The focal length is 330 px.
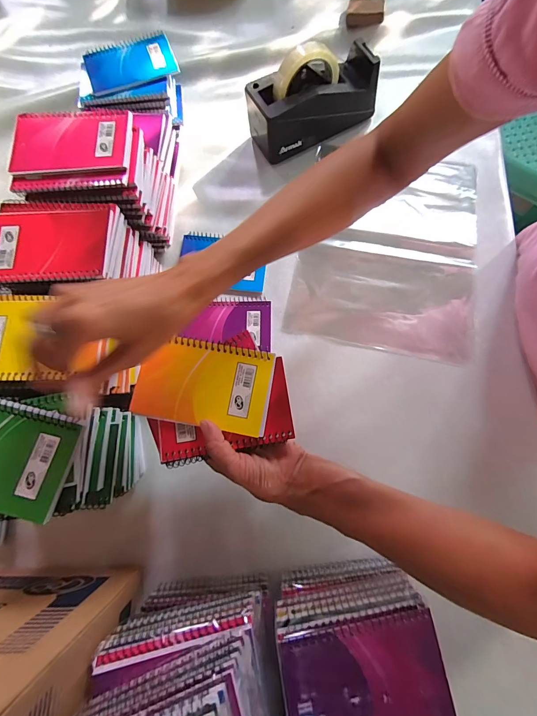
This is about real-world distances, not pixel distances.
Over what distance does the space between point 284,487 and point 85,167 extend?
40.6 cm

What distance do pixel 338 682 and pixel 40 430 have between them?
37.5cm

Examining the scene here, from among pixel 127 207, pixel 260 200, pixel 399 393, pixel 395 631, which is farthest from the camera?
pixel 260 200

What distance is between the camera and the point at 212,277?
0.806ft

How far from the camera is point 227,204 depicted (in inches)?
19.57

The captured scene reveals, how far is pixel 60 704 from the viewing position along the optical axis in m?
0.28

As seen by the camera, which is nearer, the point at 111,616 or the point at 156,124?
the point at 111,616

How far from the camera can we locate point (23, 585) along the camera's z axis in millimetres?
382

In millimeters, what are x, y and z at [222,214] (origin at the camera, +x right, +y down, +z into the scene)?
(-71, -231, 493)

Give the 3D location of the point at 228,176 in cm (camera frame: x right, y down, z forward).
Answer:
(-6.5, -30.3, 50.6)

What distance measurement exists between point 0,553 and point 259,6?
1.02m

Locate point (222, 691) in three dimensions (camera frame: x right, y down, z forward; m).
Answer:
(-0.029, 0.216, 0.245)

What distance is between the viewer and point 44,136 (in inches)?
14.48

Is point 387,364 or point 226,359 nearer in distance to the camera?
point 226,359

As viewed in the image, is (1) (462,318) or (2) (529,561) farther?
(1) (462,318)

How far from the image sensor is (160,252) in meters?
0.49

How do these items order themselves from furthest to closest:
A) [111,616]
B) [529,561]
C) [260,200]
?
[260,200]
[111,616]
[529,561]

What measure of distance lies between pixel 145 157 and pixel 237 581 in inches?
20.45

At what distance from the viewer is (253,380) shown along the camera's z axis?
1.061 ft

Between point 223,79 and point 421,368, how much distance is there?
60.7cm

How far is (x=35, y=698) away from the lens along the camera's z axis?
0.25 m

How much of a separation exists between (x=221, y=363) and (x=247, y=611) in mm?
221

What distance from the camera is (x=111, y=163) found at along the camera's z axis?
14.10 inches
